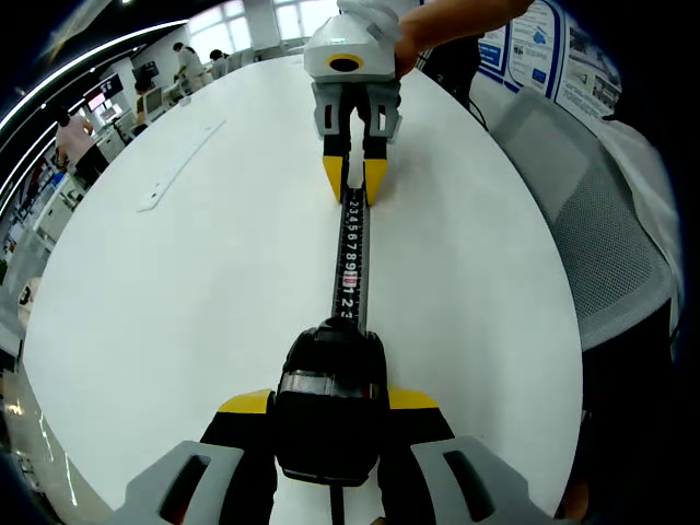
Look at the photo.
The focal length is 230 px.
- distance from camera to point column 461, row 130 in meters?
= 0.329
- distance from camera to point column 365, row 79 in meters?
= 0.156
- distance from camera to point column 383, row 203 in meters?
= 0.233
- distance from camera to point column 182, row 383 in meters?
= 0.154
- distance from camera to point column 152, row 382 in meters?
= 0.152
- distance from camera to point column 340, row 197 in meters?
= 0.228
